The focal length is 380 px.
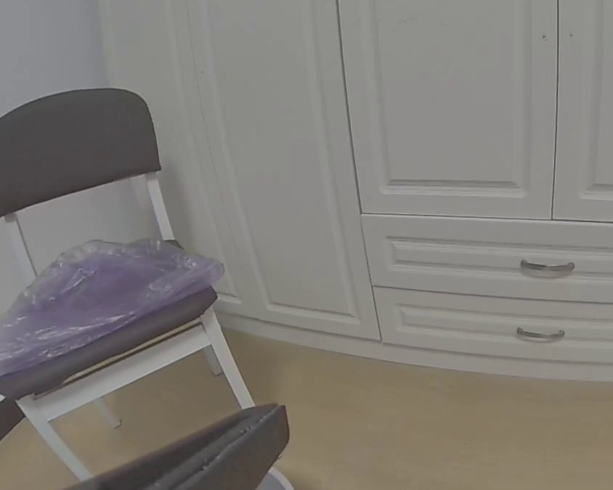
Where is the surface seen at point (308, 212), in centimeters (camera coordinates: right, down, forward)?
(0.3, -7.5, 89.1)

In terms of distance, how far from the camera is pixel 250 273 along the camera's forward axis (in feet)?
3.624

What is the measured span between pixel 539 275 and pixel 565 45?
1.468ft

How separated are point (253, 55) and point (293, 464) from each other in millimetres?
878

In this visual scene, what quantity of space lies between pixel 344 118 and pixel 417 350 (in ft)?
1.951

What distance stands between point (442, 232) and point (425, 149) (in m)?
0.174

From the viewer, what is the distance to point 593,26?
41.7 centimetres

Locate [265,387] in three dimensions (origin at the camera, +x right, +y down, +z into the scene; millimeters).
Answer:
(-126, 382, 1042)

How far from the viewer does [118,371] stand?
60.7 centimetres

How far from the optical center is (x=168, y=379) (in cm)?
115.6

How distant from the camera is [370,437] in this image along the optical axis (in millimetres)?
804

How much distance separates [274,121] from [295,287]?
43.0 centimetres

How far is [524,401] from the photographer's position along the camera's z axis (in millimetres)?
744

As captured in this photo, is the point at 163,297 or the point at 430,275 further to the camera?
the point at 430,275

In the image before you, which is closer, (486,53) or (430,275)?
(486,53)

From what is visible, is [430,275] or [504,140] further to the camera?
[430,275]

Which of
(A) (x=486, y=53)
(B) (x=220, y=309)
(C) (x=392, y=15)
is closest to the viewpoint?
(A) (x=486, y=53)

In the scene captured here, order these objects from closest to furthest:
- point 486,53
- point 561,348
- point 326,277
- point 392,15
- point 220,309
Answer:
point 486,53 → point 392,15 → point 561,348 → point 326,277 → point 220,309

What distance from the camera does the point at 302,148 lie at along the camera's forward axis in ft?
2.692

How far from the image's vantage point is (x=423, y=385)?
897mm

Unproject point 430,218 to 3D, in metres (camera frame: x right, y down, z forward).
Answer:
(0.245, -0.052, 0.729)

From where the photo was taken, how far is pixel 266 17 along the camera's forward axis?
2.400ft
